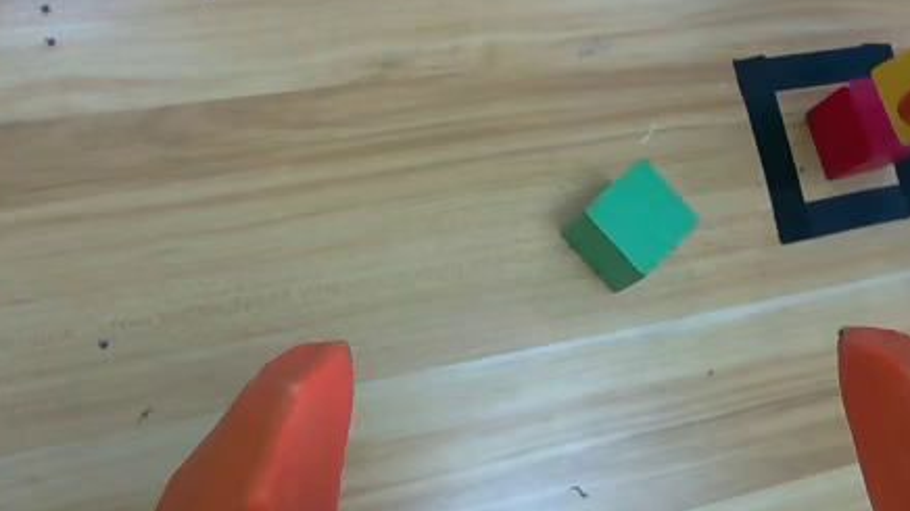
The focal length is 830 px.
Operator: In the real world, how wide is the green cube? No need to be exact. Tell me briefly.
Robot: Around 5 centimetres, I'd say.
